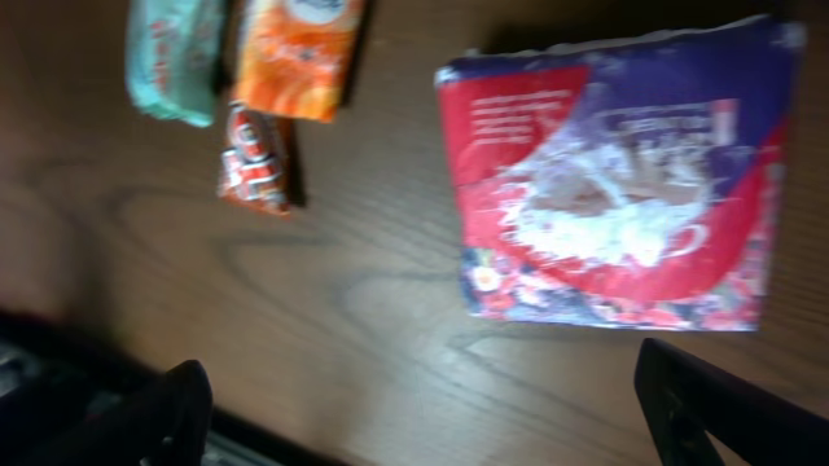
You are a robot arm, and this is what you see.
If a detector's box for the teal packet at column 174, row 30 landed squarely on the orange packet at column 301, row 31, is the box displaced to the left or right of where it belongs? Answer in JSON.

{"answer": "right"}

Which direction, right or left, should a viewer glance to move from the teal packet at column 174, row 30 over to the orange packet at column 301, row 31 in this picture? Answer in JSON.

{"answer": "right"}

